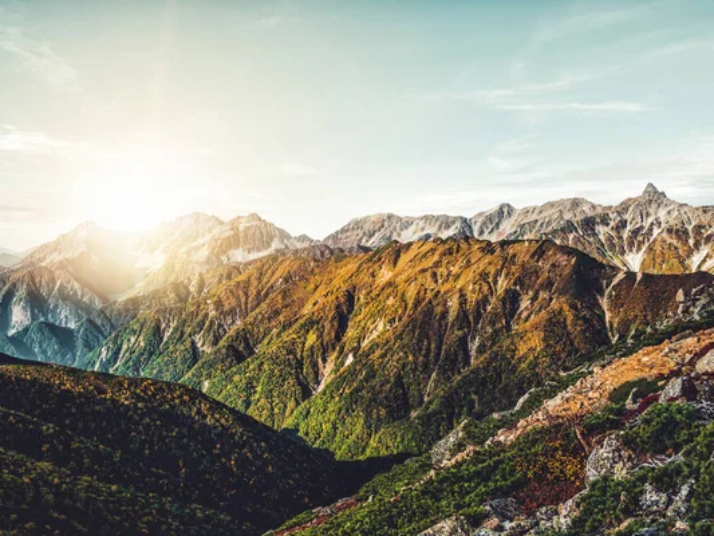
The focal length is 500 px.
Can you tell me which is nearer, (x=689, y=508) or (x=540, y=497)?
(x=689, y=508)

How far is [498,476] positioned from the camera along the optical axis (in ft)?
248

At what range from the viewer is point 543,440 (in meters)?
77.5

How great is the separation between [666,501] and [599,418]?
83.5 feet

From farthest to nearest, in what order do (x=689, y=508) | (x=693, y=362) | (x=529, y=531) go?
(x=693, y=362) → (x=529, y=531) → (x=689, y=508)

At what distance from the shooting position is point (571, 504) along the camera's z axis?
165 ft

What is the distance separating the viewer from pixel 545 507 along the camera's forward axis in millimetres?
57013

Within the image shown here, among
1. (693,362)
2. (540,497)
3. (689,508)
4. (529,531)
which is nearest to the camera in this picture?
(689,508)

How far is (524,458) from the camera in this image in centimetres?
7372

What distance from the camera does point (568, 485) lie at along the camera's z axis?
196 ft

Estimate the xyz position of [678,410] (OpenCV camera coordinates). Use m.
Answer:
(34.24, 15.10, 53.04)

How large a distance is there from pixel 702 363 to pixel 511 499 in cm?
3119

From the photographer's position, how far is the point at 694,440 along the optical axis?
47.0 m

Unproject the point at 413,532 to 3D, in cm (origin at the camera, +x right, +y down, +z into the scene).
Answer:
(895, 4100, 7821)

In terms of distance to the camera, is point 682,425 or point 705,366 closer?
point 682,425

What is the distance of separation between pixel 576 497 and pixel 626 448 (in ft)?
27.6

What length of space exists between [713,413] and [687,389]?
348 inches

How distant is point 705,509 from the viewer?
3719 cm

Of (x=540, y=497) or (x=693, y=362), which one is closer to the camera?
(x=540, y=497)

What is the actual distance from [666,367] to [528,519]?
39621mm

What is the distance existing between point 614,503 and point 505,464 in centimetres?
3270

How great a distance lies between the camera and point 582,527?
45370mm

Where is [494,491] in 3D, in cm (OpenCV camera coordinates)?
(1971, 3150, 7111)
